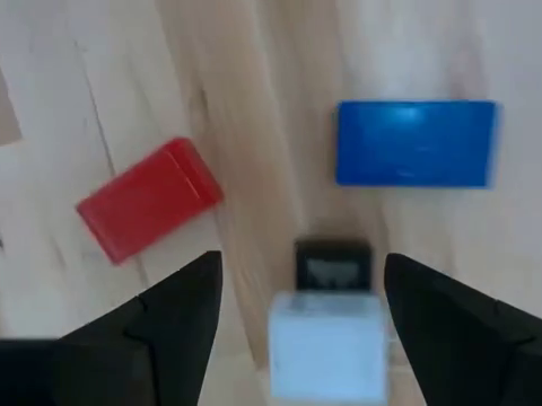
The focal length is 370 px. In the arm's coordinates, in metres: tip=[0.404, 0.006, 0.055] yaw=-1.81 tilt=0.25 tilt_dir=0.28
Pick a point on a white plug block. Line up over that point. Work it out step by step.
White plug block: pixel (329, 326)
Spot straight below the gripper: (310, 224)
Offset right in the picture ≈ 0.008 m
Offset up in the picture ≈ -0.031 m
Picture right, in the arm's axes = (cos(yaw), sin(yaw)) = (cos(-1.81), sin(-1.81)) = (-0.237, -0.972)
Picture up, in the arm's axes = (-sin(yaw), cos(yaw)) = (0.972, -0.237)
Move = offset right × picture right + offset up × picture up = 0.008 × (-0.237, -0.972) + (-0.031) × (0.972, -0.237) = (-0.032, 0.000) m
Goal = tip + move = (0.404, 0.006) + (-0.032, 0.000) = (0.372, 0.006) m
Length of the move = √((-0.032)² + 0.000²) = 0.032 m
Lined up to begin with (within 0.02 m)? 0.032 ≥ 0.02, so no
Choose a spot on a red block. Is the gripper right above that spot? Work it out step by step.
Red block: pixel (165, 191)
Spot straight below the gripper: (310, 224)
Offset right in the picture ≈ -0.065 m
Offset up in the picture ≈ 0.017 m
Picture right, in the arm's axes = (cos(yaw), sin(yaw)) = (cos(-1.81), sin(-1.81)) = (-0.237, -0.972)
Picture up, in the arm's axes = (-sin(yaw), cos(yaw)) = (0.972, -0.237)
Move = offset right × picture right + offset up × picture up = -0.065 × (-0.237, -0.972) + 0.017 × (0.972, -0.237) = (0.032, 0.059) m
Goal = tip + move = (0.404, 0.006) + (0.032, 0.059) = (0.436, 0.065) m
Length of the move = √(0.032² + 0.059²) = 0.067 m
Lined up (within 0.02 m)? 0.067 ≥ 0.02, so no
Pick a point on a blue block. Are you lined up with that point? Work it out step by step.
Blue block: pixel (411, 142)
Spot straight below the gripper: (310, 224)
Offset right in the picture ≈ 0.040 m
Offset up in the picture ≈ 0.039 m
Picture right, in the arm's axes = (cos(yaw), sin(yaw)) = (cos(-1.81), sin(-1.81)) = (-0.237, -0.972)
Picture up, in the arm's axes = (-sin(yaw), cos(yaw)) = (0.972, -0.237)
Move = offset right × picture right + offset up × picture up = 0.040 × (-0.237, -0.972) + 0.039 × (0.972, -0.237) = (0.028, -0.048) m
Goal = tip + move = (0.404, 0.006) + (0.028, -0.048) = (0.432, -0.042) m
Length of the move = √(0.028² + (-0.048)²) = 0.056 m
Lined up (within 0.02 m)? 0.056 ≥ 0.02, so no
